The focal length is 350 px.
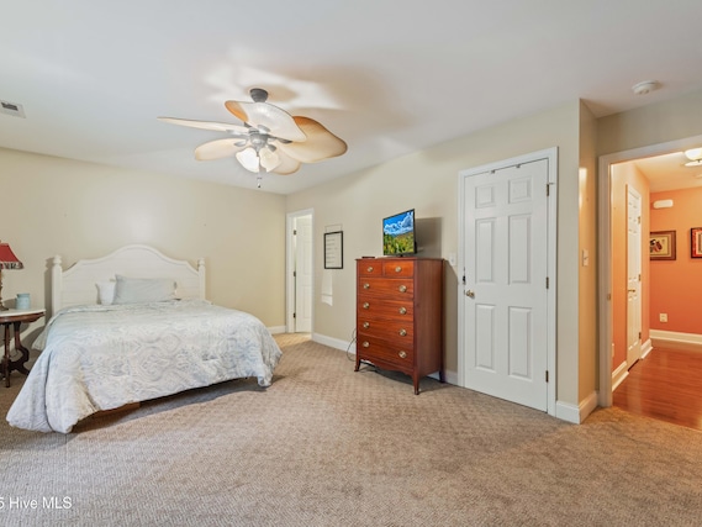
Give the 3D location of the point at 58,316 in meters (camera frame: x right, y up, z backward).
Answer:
(-2.82, -0.51, -3.42)

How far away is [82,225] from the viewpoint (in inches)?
165

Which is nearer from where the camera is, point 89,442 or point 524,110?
point 89,442

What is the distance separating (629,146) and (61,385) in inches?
176

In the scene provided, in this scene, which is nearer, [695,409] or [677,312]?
[695,409]

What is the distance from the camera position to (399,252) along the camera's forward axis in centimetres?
360

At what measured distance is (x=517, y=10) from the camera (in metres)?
1.69

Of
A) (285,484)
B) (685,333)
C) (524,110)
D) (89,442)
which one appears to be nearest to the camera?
(285,484)

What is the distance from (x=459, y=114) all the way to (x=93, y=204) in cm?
424

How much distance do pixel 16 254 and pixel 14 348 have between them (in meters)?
0.99

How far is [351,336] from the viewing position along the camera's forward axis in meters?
4.64

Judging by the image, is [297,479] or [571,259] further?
[571,259]

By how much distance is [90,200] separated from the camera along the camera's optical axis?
423 centimetres

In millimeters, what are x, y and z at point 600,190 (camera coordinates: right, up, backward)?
(2038, 595, -2859)

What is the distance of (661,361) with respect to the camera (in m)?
4.27

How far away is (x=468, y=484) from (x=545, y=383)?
1301 mm

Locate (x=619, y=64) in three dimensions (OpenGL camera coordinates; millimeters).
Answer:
(1638, 1210, -2128)

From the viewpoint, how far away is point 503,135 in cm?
302

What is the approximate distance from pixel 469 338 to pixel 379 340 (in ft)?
2.85

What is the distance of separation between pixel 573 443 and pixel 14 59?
419cm

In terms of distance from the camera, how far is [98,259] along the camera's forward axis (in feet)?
13.8

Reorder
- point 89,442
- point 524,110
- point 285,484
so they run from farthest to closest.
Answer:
point 524,110 > point 89,442 > point 285,484

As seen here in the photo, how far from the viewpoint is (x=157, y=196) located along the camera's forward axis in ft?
15.4
